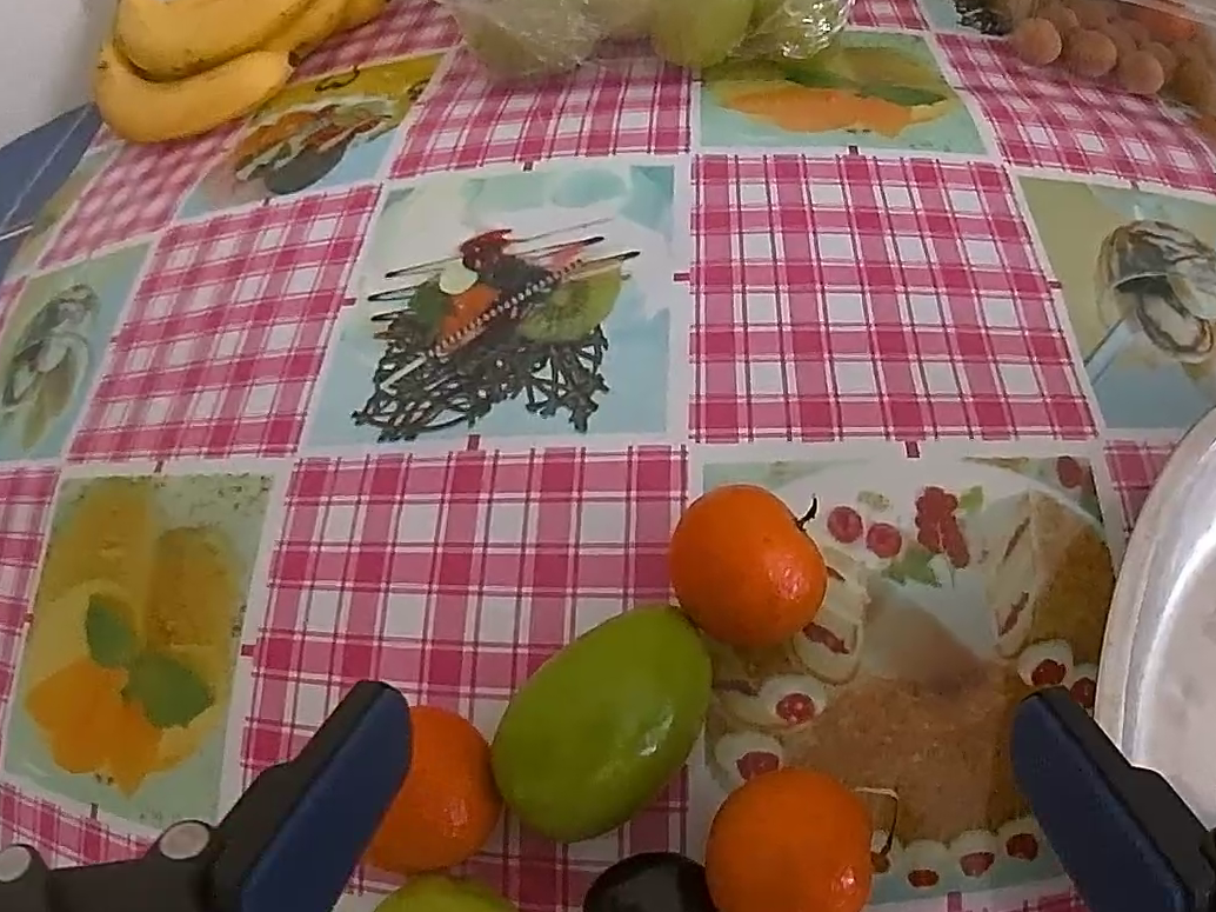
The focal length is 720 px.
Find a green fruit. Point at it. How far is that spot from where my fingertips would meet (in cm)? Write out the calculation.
Where the fingertips would meet: pixel (703, 662), depth ≈ 13.1 cm
Green fruit: pixel (598, 732), depth ≈ 13.2 cm
Forward = object depth - fingertip depth = 13.2 - 13.1 = 0.1 cm
Right of the fingertips ≈ -2.0 cm
Down from the fingertips ≈ 1.5 cm
Total distance = sqrt(forward^2 + right^2 + down^2) = sqrt(0.1^2 + (-2.0)^2 + 1.5^2) = 2.5 cm
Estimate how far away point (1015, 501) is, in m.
0.18
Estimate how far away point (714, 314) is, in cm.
21.6
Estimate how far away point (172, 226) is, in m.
0.25
